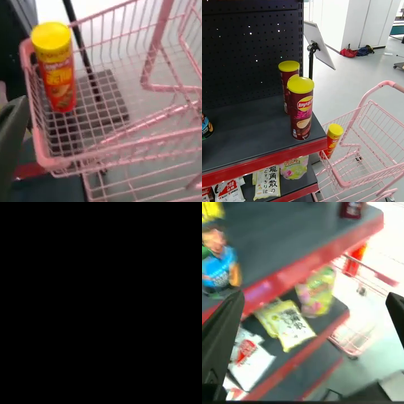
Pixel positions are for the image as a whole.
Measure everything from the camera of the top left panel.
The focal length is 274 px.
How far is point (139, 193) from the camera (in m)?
1.062
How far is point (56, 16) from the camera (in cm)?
167.3
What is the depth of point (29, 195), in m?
1.056
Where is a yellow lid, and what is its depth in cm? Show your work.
Location: (51, 35)
Opposite edges: (31, 36), (70, 36)
Span in the image = 70 − 31 = 39 px
Physical span ≈ 6.6 cm
Distance = focal length × physical span / span in the image = 274 × 6.6 / 39 = 46.4 cm
